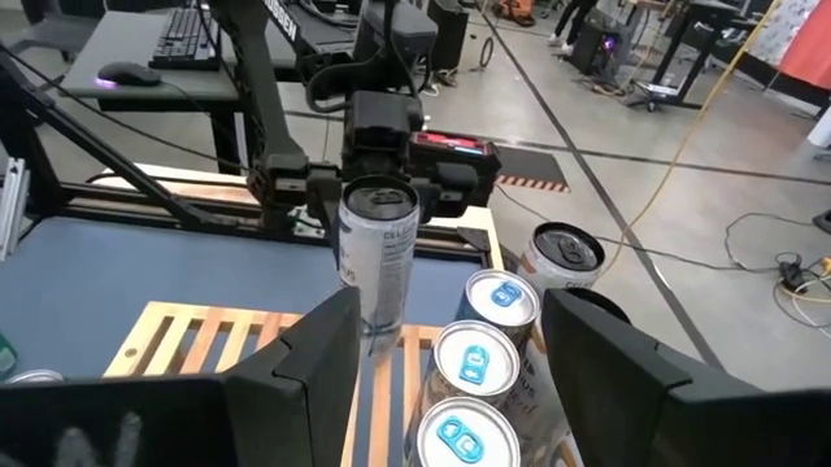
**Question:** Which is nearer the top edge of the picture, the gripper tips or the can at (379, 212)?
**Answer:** the can at (379, 212)

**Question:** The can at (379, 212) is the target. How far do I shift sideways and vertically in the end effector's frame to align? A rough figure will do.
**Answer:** left 4cm, down 3cm

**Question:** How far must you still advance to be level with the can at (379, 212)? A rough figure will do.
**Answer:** 19cm

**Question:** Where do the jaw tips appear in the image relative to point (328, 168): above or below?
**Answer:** below

